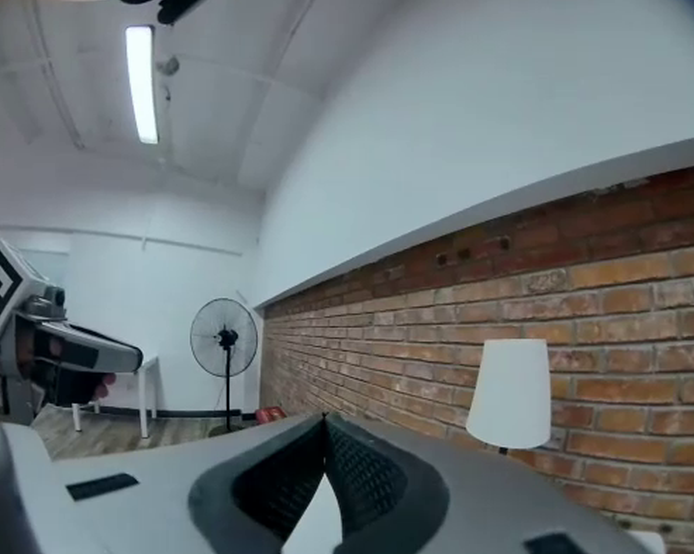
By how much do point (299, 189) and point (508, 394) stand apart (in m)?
1.67

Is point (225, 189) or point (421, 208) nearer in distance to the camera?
point (421, 208)

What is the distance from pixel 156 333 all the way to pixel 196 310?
21.03 inches

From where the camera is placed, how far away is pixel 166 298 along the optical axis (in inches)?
76.01

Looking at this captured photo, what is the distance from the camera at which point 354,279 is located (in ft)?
3.35

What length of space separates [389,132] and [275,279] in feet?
4.35

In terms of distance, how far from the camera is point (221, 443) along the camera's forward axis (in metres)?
0.06

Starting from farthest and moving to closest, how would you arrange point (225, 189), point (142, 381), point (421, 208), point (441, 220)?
point (225, 189) → point (142, 381) → point (421, 208) → point (441, 220)

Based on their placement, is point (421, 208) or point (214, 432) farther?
point (214, 432)

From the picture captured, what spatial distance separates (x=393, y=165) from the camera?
703mm

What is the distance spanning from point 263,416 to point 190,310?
1636mm

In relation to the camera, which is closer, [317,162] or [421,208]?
[421,208]

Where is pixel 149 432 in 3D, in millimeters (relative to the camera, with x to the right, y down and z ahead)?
(-1898, 1448, 1209)

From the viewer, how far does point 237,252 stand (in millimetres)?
2521

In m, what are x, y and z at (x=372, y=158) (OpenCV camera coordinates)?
(0.105, -0.478, 0.816)

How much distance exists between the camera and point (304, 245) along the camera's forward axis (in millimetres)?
1253

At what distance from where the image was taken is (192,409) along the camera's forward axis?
1763 millimetres

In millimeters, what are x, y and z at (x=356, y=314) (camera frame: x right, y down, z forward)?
(46, 168, 951)

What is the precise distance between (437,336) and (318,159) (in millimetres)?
1275

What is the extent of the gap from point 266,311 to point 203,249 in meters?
1.12

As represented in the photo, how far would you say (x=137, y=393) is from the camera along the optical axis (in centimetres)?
144.4

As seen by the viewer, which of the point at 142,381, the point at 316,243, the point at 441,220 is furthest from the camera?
the point at 142,381

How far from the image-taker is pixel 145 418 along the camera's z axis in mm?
1168
